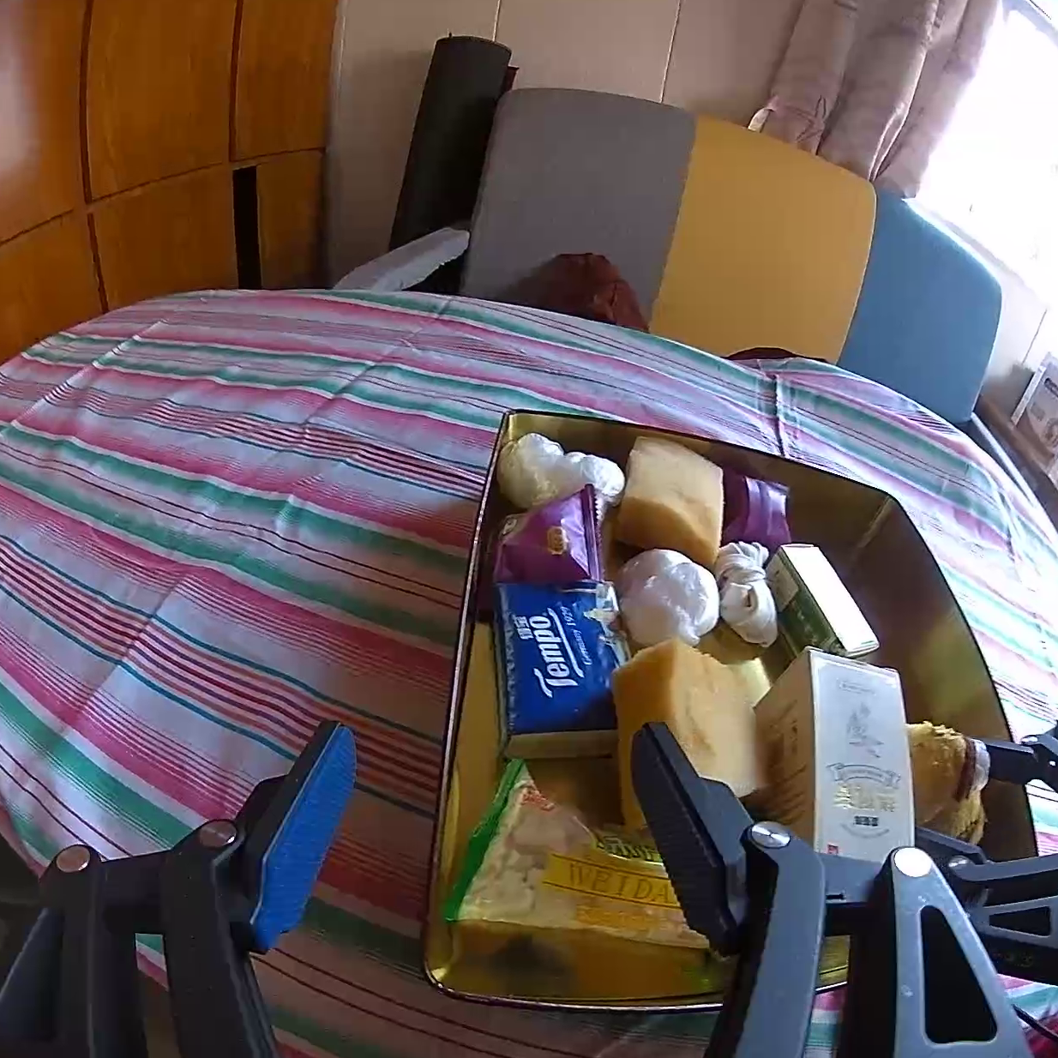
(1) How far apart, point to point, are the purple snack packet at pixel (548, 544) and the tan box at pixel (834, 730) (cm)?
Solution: 14.0 cm.
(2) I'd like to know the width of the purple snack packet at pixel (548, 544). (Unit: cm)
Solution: 4.6 cm.
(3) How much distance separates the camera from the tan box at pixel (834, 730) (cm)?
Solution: 15.8 cm.
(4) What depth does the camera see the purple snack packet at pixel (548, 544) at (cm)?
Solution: 22.5 cm.
